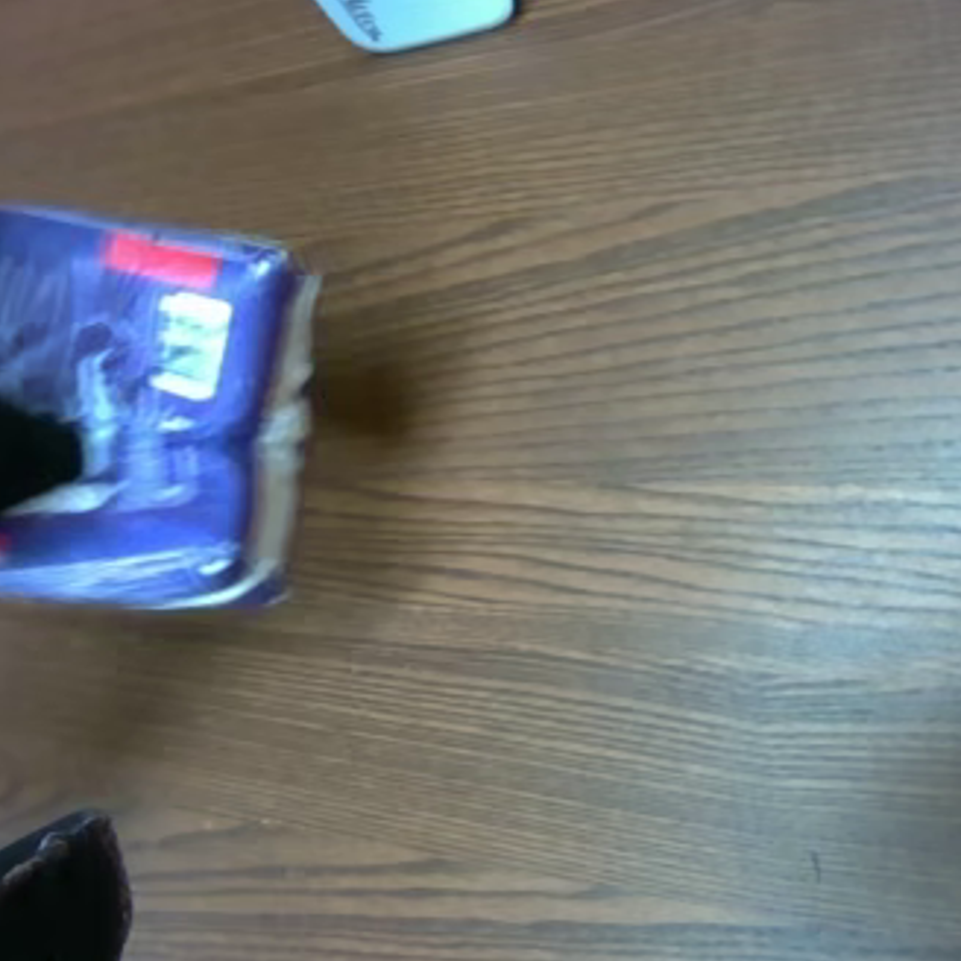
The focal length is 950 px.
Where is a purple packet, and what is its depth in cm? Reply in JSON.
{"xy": [127, 326], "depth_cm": 31.1}
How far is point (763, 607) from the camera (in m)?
0.37
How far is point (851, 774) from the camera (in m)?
0.35
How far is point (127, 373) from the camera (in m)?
0.31
